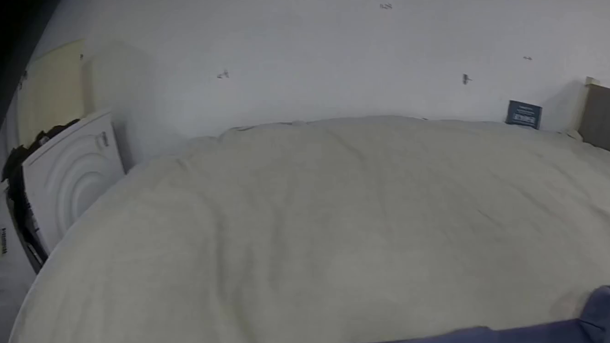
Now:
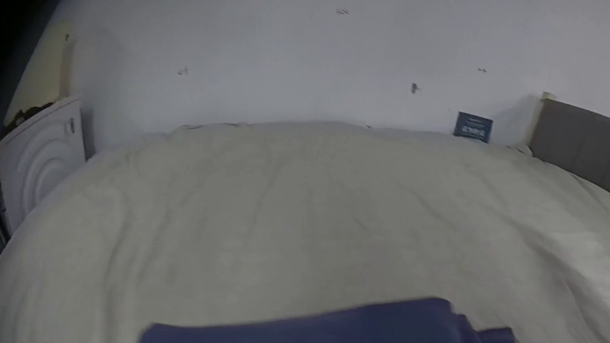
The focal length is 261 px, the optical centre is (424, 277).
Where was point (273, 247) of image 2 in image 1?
[423, 242]
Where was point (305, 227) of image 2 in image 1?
[442, 222]
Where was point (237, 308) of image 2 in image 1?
[419, 304]
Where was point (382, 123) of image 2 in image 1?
[437, 114]
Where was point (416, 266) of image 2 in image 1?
[550, 256]
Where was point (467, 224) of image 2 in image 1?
[569, 216]
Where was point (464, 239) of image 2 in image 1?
[572, 230]
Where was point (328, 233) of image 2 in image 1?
[466, 227]
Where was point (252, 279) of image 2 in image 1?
[419, 274]
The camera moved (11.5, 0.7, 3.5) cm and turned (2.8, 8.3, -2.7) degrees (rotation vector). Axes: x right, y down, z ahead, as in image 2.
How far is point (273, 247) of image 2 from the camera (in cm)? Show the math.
In image 1: (423, 242)
Lens distortion: too large to triangulate
Depth by eye ~ 23.8 cm
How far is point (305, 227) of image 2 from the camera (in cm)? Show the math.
In image 1: (442, 222)
Lens distortion: too large to triangulate
Depth by eye ~ 27.3 cm
